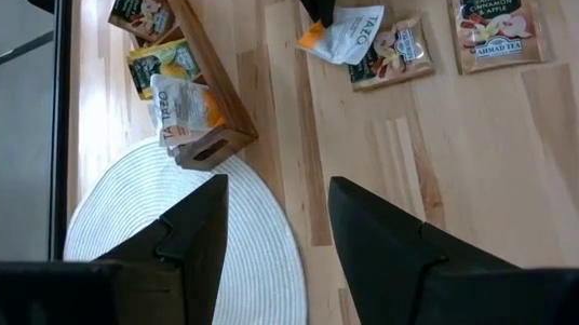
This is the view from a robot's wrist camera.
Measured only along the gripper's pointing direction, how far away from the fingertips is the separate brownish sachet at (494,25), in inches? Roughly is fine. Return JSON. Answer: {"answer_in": 9}
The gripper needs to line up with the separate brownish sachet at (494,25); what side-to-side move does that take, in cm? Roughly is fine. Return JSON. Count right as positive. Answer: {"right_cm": 20}
